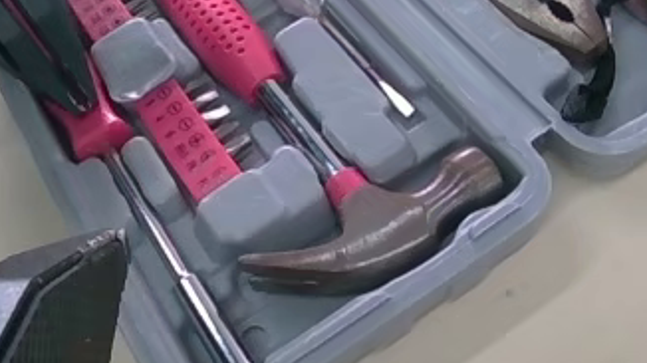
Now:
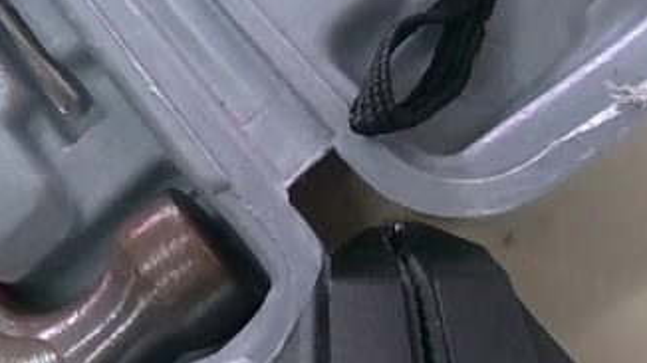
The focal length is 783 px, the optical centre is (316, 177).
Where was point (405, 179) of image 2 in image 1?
[584, 139]
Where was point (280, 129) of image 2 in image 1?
[526, 120]
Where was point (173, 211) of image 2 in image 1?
[476, 149]
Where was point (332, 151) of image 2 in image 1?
[550, 129]
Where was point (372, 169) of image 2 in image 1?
[569, 135]
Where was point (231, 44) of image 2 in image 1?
[502, 88]
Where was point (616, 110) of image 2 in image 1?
out of view
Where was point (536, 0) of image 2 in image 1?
[628, 92]
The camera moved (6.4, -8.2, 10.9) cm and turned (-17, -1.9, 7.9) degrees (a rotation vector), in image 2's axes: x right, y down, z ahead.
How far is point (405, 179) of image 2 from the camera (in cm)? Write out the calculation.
In image 1: (584, 139)
Lens distortion: small
Without the rotation = (584, 139) rotated by (17, 1.9, -7.9) degrees = (608, -149)
Parallax in y = -149 - 179 = -328 px
Pixels from centre = -149 - 177 = -326 px
Depth = (focal length * move down - pixels from centre * move ahead) / parallax = (783 * (-8.2) - (-326) * 10.9) / (-328) = (-6420.6 - (-3553.4)) / (-328) = -2867.2 / (-328) = 8.7 cm
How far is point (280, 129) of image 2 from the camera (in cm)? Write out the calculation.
In image 1: (526, 120)
Lens distortion: small
Without the rotation = (526, 120) rotated by (17, 1.9, -7.9) degrees = (544, -161)
Parallax in y = -161 - 129 = -290 px
Pixels from centre = -161 - 177 = -338 px
Depth = (focal length * move down - pixels from centre * move ahead) / parallax = (783 * (-8.2) - (-338) * 10.9) / (-290) = (-6420.6 - (-3684.2)) / (-290) = -2736.4 / (-290) = 9.4 cm
